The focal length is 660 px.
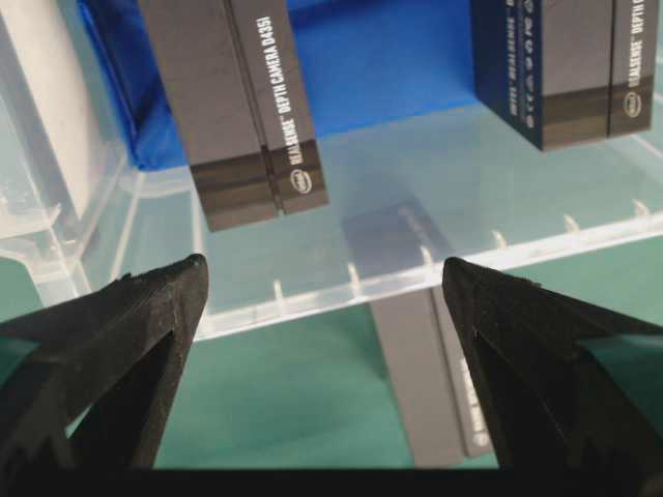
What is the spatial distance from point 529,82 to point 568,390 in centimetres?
22.8

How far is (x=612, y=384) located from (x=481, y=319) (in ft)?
0.156

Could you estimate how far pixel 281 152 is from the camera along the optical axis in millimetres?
278

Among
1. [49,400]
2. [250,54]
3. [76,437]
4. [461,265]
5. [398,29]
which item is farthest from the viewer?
[398,29]

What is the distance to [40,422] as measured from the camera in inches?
3.56

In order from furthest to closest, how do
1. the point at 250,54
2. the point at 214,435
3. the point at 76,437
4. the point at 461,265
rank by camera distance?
1. the point at 214,435
2. the point at 250,54
3. the point at 461,265
4. the point at 76,437

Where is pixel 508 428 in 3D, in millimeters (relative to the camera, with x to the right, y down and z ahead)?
(36, 36, 127)

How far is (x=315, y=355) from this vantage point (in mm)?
479

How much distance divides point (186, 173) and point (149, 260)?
8.3 cm

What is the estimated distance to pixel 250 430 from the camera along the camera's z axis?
50.0cm

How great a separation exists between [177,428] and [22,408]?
0.418 metres

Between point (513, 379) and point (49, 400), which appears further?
point (513, 379)

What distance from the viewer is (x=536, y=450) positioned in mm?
123

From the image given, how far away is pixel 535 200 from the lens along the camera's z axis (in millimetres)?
291

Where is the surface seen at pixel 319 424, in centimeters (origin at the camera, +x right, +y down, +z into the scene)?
(-0.1, 13.9, 50.9)

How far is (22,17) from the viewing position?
0.231m

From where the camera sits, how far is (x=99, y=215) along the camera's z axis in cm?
28.1

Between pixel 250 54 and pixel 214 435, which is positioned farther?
pixel 214 435

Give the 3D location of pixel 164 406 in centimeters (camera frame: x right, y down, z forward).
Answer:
(-3.3, 3.4, 13.8)

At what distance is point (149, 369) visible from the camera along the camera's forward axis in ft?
0.455

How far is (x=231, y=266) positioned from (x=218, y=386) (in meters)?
0.220

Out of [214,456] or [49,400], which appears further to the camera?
[214,456]

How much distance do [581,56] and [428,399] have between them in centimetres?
21.2
